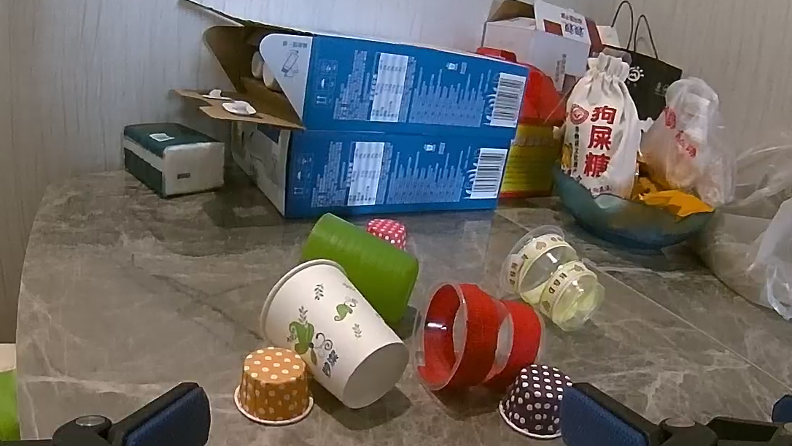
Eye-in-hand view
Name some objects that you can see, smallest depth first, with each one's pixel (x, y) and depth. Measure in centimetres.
- orange polka dot cupcake liner: [273, 388], 30.4 cm
- black polka dot cupcake liner: [530, 406], 32.7 cm
- white paper cup: [314, 311], 32.9 cm
- green cup: [386, 275], 40.3 cm
- blue cardboard box: [323, 122], 56.2 cm
- green and white box: [171, 159], 60.0 cm
- blue bowl: [616, 220], 64.0 cm

